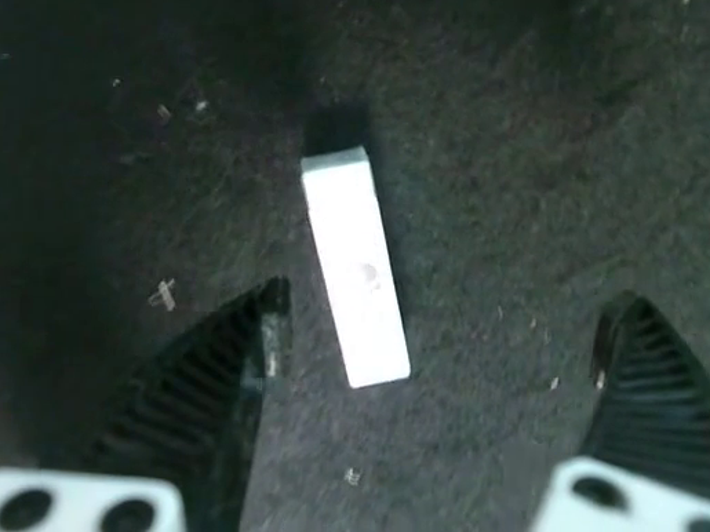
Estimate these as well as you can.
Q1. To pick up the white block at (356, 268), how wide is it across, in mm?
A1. 18 mm, roughly.

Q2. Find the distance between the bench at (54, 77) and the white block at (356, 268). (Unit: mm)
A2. roughly 91 mm

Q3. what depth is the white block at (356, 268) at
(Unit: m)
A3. The depth is 0.165 m.

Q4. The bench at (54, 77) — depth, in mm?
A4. The bench at (54, 77) sits about 158 mm away.

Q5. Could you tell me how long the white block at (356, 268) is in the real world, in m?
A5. Around 0.067 m, longest side.

